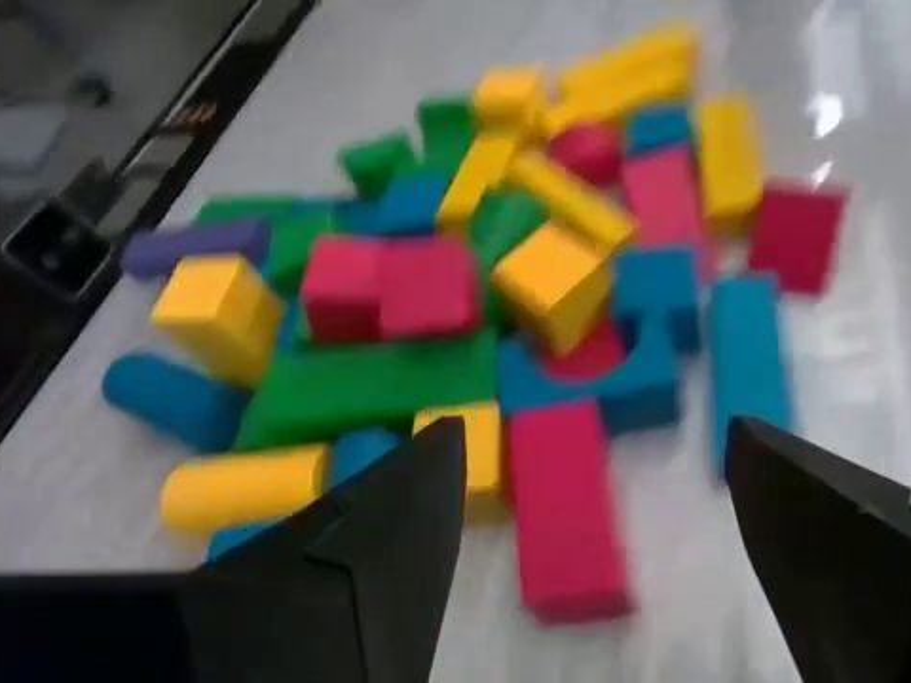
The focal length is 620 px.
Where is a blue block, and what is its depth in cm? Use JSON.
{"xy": [186, 405], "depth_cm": 24.5}
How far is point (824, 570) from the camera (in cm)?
7.7
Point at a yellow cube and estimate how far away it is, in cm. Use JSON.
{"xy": [217, 310], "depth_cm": 22.5}
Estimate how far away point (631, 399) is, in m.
0.205
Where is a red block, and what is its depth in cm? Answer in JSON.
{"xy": [570, 549], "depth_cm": 17.7}
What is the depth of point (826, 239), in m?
0.233
